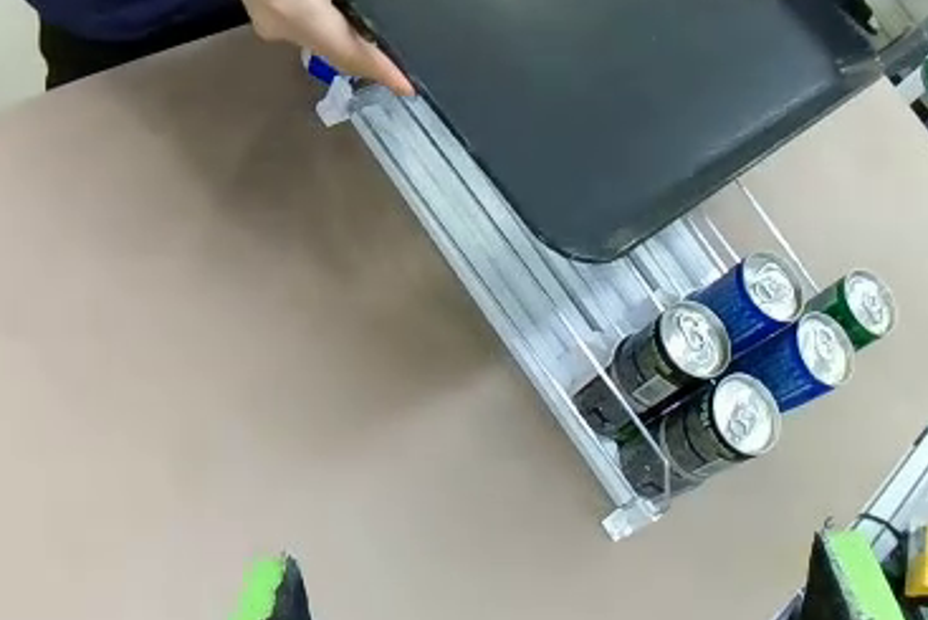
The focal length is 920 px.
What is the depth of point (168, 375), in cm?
53.3
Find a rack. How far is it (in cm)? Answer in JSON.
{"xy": [560, 312], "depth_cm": 66.3}
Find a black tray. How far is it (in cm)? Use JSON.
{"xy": [610, 51], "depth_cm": 55.3}
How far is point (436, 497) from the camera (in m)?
0.573
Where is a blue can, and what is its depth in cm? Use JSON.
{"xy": [802, 363], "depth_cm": 55.9}
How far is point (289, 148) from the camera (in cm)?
63.6
